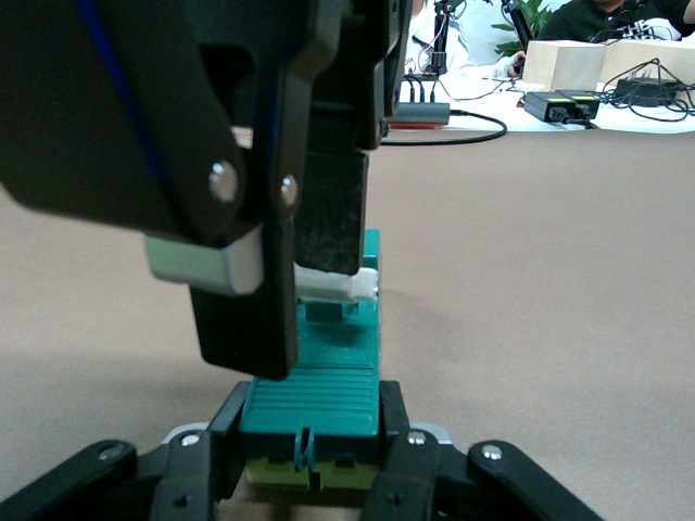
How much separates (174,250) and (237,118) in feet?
0.105

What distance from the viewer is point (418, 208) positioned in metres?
0.346

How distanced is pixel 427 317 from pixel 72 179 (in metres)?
0.182

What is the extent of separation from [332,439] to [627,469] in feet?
0.345

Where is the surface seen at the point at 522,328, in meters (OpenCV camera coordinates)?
(0.087, 0.032, 0.212)

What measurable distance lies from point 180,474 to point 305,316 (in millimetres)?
81

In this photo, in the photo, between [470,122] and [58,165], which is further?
[470,122]

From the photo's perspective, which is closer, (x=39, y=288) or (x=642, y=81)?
(x=39, y=288)

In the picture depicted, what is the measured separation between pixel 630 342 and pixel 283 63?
0.678 feet

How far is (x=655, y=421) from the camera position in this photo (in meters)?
0.162

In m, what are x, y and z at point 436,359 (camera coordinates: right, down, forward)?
(0.039, 0.043, 0.193)

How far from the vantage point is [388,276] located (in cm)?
25.7

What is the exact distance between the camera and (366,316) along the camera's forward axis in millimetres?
168

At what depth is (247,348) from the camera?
4.23 inches

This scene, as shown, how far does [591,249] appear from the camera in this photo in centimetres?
28.2

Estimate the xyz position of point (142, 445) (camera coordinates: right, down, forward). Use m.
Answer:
(-0.078, 0.068, 0.157)

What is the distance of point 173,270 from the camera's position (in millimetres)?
84

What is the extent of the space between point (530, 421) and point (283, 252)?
0.416 feet

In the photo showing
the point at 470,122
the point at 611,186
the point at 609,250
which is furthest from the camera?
the point at 470,122

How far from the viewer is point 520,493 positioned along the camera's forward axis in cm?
9.2

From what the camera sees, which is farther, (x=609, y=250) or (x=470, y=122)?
(x=470, y=122)

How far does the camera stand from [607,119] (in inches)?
24.97

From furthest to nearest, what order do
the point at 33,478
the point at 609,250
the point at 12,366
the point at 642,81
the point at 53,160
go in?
the point at 642,81 > the point at 609,250 > the point at 12,366 > the point at 33,478 > the point at 53,160
